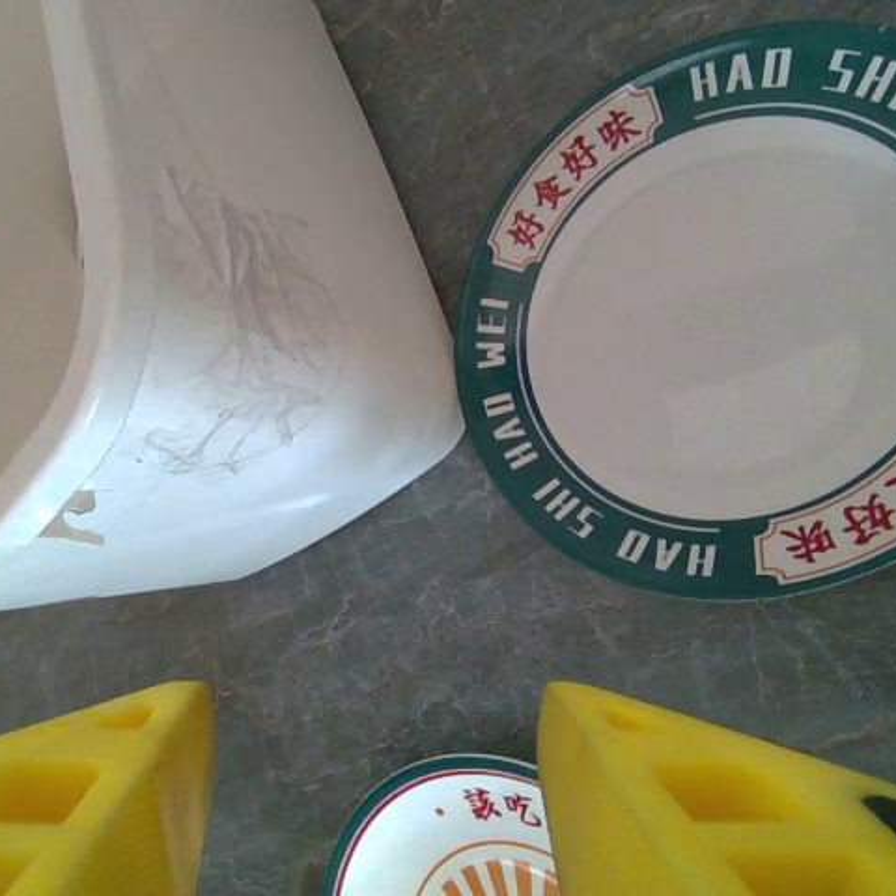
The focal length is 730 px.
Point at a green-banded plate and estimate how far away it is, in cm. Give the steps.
Location: (742, 318)
Edges: (710, 40), (710, 598)
Apparent size = 598 - 40 = 558 px
Physical size: about 17.8 cm
Distance = focal length * physical size / apparent size = 730 * 17.8 / 558 = 23.3 cm
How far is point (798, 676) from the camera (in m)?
0.217
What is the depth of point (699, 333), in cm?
24.0
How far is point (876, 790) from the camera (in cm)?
6.5
